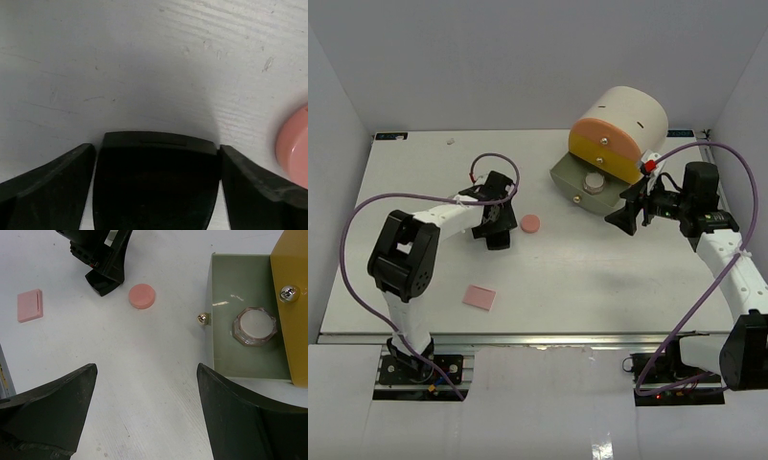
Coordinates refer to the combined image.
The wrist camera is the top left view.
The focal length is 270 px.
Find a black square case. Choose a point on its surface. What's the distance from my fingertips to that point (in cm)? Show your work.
Where the fingertips would meet: at (155, 150), depth ≈ 14.9 cm
Black square case: at (155, 192), depth ≈ 13.6 cm
Ahead = object depth − fingertip depth = 13.6 − 14.9 = -1.3 cm
Right of the fingertips ≈ 0.1 cm
Down from the fingertips ≈ 2.0 cm
Straight-line distance = √(ahead² + right² + down²) = √((-1.3)² + 0.1² + 2.0²) = 2.4 cm
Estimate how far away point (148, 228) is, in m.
0.140
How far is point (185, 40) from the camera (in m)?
0.133
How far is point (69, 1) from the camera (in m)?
0.122
